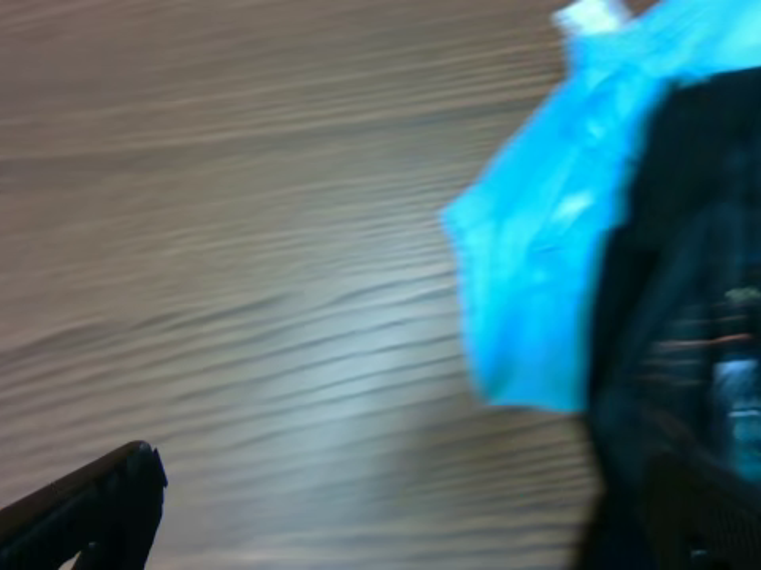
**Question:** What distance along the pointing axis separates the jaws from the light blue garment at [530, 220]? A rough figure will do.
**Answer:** 0.18 m in the pointing direction.

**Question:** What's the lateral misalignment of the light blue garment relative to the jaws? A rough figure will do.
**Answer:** Probably 0.06 m right.

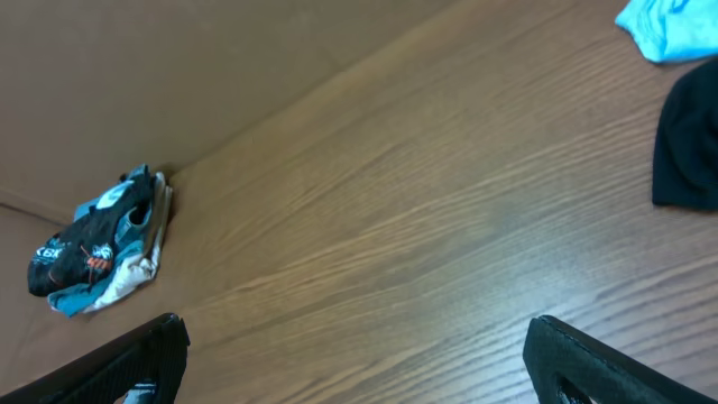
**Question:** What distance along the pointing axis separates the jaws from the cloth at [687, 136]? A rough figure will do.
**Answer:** 0.25 m in the pointing direction.

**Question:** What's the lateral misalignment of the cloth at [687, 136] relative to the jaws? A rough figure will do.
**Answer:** Probably 0.30 m right.

